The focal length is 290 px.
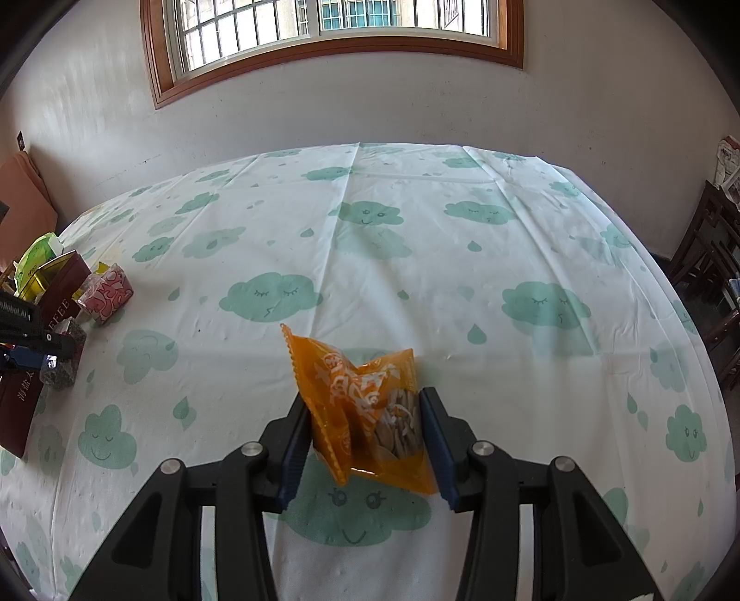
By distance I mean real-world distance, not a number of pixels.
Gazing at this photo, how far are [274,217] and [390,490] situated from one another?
246 mm

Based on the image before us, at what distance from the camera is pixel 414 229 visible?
0.222 metres

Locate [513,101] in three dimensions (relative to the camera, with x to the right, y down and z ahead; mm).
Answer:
(563, -821, 724)

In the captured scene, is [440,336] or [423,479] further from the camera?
[440,336]

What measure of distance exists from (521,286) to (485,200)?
13.2 centimetres

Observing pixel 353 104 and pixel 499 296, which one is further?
pixel 353 104

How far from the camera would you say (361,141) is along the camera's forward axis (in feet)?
3.117

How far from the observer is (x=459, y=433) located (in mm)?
86

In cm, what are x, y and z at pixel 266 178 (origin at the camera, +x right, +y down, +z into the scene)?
(-13.0, -18.7, 32.9)

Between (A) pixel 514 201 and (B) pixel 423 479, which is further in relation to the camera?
(A) pixel 514 201

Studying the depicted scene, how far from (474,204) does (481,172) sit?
10.5 cm

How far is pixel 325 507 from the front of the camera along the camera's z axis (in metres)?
0.099

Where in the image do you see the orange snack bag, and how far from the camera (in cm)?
[366,407], 9.5 cm

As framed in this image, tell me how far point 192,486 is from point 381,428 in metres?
0.064

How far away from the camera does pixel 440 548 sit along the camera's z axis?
84 mm

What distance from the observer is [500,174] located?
0.312 m

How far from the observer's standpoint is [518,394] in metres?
0.126

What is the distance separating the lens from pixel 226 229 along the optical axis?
0.248m
